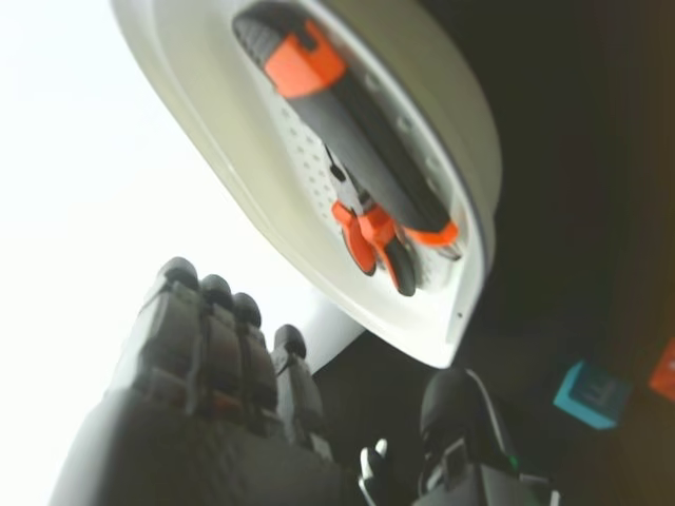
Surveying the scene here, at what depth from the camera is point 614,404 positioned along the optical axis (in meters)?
0.218
